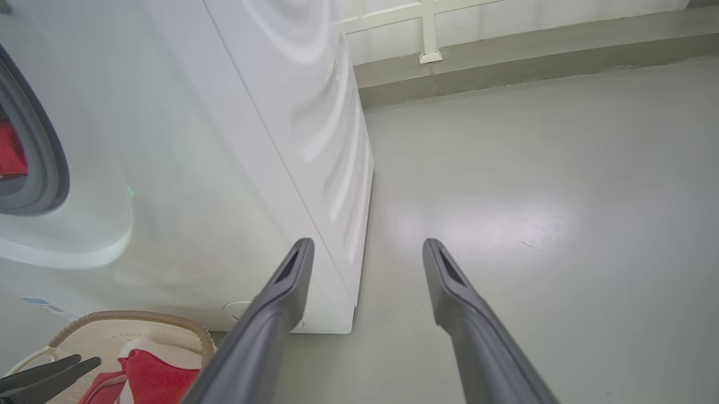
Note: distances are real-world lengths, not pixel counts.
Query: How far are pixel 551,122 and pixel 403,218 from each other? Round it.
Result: about 48 centimetres
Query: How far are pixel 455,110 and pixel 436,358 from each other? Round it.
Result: about 72 centimetres
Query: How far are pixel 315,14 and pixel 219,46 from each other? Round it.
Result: about 25 centimetres
